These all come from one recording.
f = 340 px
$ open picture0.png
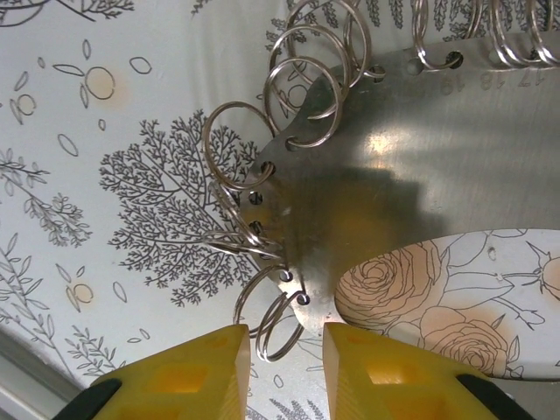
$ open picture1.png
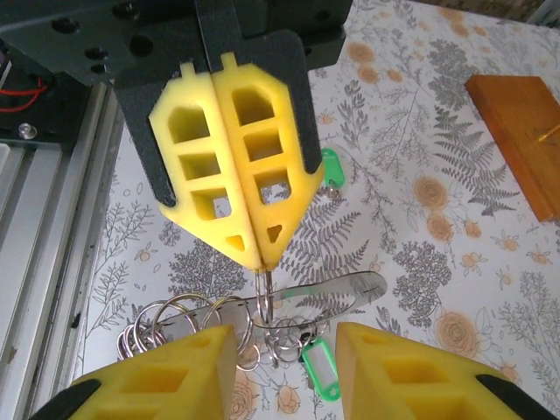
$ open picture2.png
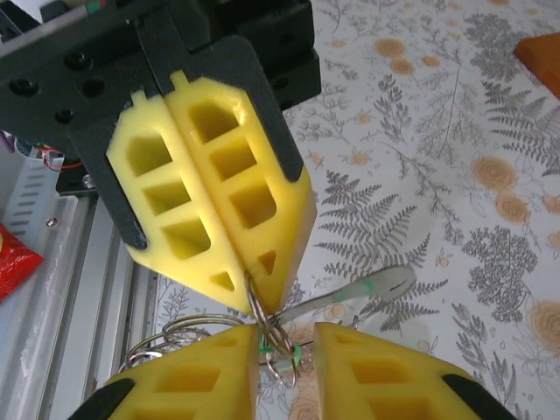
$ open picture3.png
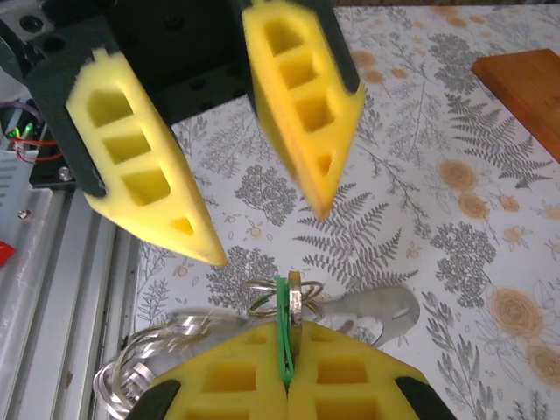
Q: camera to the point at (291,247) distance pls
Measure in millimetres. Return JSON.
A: {"result_mm": 305}
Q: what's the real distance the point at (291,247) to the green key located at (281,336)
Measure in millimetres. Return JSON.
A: {"result_mm": 233}
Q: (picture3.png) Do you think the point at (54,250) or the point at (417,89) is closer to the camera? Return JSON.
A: {"result": "point at (54,250)"}
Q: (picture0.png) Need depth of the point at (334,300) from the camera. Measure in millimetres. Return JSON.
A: {"result_mm": 110}
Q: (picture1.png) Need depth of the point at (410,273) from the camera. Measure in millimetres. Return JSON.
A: {"result_mm": 321}
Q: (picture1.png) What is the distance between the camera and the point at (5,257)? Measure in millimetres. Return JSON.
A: {"result_mm": 258}
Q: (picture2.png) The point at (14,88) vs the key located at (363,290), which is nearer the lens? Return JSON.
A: {"result": "point at (14,88)"}
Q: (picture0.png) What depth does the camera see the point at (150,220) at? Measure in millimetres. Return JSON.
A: {"result_mm": 109}
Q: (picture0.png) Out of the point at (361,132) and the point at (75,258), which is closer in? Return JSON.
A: {"result": "point at (361,132)"}
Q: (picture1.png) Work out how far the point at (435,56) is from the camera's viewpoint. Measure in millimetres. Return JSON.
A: {"result_mm": 486}
